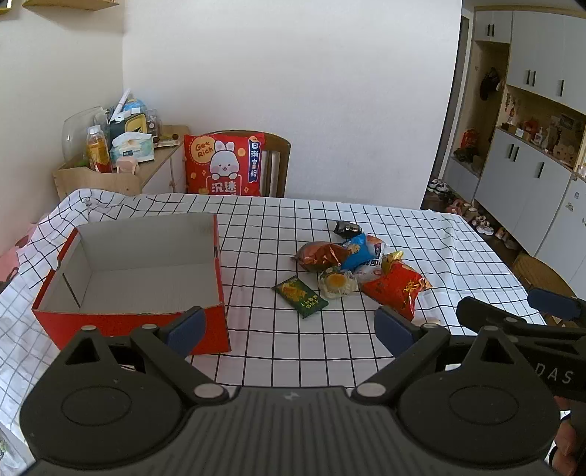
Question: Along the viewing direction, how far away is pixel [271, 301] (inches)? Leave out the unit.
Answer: 17.7

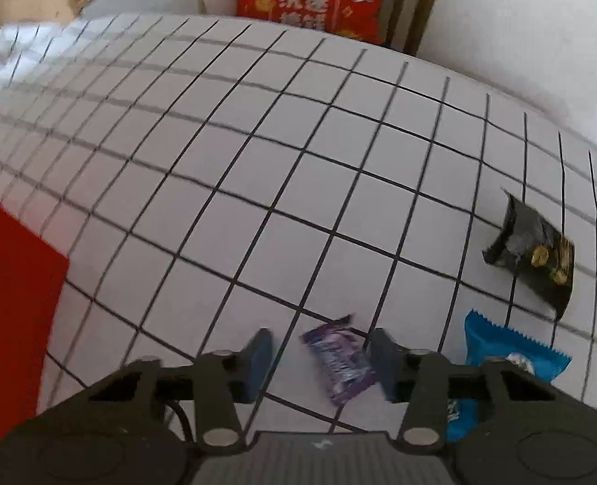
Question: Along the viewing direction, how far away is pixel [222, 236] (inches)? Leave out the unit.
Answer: 7.5

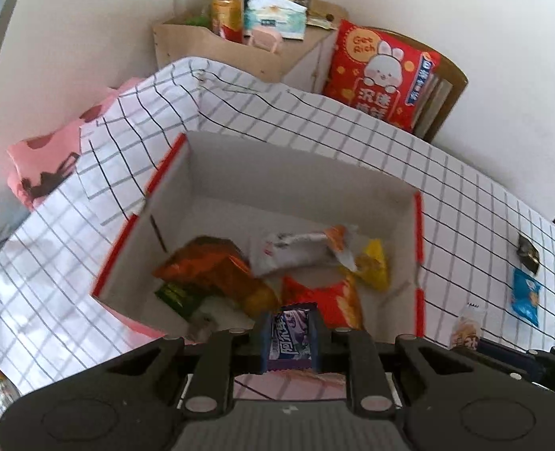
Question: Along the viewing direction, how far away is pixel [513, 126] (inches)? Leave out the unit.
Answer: 33.5

